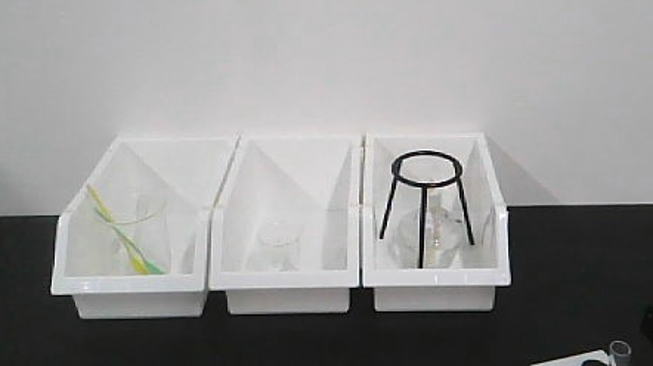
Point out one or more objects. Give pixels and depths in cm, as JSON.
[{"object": "black wire tripod stand", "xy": [424, 170], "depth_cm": 94.5}, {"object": "clear glass flask", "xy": [445, 236], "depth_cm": 87.4}, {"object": "clear glass beaker", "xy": [278, 238], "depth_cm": 90.2}, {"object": "clear glass funnel", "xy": [146, 239], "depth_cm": 90.8}]
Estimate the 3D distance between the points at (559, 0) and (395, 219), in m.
0.343
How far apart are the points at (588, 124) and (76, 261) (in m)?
0.628
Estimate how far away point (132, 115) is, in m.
0.921
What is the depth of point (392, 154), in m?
0.938
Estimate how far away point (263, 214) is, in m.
0.959
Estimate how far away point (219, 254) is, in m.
0.762
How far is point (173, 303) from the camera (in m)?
0.776
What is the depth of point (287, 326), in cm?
78.2
